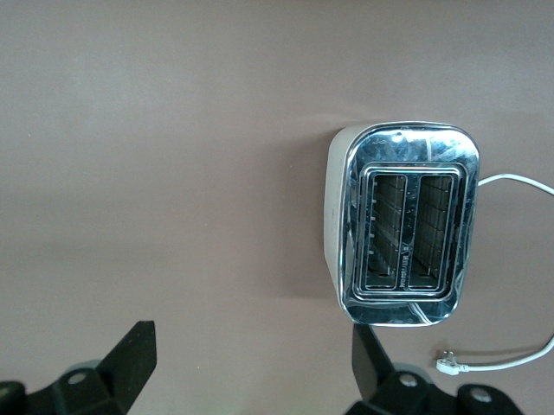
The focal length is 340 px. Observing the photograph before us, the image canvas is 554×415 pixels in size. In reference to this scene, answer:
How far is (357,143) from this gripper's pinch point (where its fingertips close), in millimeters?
258

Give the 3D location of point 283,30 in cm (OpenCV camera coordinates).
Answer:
(0.6, -27.0, 50.4)

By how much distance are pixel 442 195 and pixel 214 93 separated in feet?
1.193

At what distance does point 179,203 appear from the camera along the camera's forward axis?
567 millimetres

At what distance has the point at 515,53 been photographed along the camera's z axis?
0.507 metres

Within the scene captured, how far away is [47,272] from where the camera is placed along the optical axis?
599 mm

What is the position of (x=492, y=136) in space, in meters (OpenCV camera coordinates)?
(0.344, -0.117, 0.535)

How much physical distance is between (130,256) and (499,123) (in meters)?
0.657

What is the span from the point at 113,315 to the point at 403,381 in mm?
636

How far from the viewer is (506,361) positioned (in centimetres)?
62.8

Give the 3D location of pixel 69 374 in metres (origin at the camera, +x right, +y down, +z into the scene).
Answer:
(-0.068, 0.054, 0.107)

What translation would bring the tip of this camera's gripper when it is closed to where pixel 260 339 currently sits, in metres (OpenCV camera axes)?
(-0.025, 0.185, 0.462)

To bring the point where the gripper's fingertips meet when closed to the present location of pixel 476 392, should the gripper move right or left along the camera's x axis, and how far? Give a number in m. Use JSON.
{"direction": "right", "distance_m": 0.068}

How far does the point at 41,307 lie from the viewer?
2.016 feet

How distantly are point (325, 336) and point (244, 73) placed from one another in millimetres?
482

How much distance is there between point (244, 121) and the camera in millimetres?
535

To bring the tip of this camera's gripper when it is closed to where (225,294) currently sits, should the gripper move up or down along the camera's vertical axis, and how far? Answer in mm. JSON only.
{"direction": "down", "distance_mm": 95}

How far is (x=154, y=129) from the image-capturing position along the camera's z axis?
54.0 centimetres

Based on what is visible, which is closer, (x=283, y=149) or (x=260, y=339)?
(x=283, y=149)

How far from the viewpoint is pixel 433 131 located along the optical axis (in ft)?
1.178

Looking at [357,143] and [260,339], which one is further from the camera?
[260,339]

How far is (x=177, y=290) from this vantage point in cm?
60.4

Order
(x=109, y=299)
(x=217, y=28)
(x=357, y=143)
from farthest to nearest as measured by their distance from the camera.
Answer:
(x=109, y=299) > (x=217, y=28) > (x=357, y=143)

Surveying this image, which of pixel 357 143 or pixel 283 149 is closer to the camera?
pixel 357 143

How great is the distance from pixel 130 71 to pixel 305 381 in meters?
0.633

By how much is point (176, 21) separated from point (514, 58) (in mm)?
520

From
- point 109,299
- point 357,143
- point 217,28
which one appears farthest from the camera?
point 109,299
